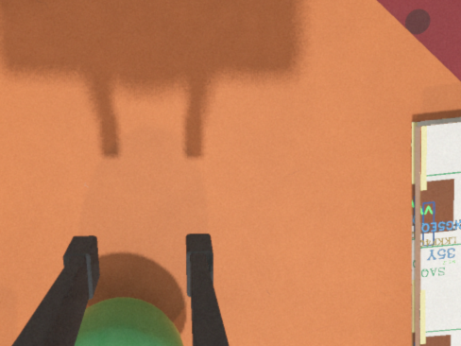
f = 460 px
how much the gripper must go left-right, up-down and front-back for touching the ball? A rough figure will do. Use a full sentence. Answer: In gripper coordinates, the offset from the fingertips to the ball is 0in to the left, 2in down and 1in forward.
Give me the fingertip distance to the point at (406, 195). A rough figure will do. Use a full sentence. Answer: The point at (406, 195) sits 6in from the gripper's fingertips.
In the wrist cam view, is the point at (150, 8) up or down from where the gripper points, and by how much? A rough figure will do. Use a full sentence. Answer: Aligning the fingers with the point at (150, 8), as seen in the wrist camera, takes a vertical move of 4in up.
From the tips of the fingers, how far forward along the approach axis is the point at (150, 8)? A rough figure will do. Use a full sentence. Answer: In the gripper's forward direction, the gap from the tips to the point at (150, 8) measures 3in.
